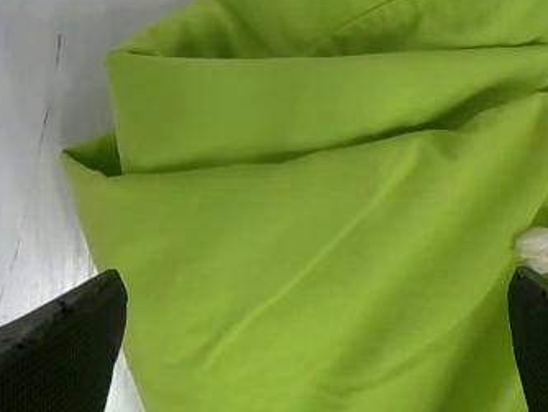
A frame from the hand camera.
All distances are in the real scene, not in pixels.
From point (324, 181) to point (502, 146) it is 78 mm.
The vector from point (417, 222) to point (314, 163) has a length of 52 mm.
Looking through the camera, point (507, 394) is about 261 mm away.
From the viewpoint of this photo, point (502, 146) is 243 mm away.
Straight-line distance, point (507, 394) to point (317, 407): 83 mm.
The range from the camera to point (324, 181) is 215 mm.
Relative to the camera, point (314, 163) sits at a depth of 214 mm.
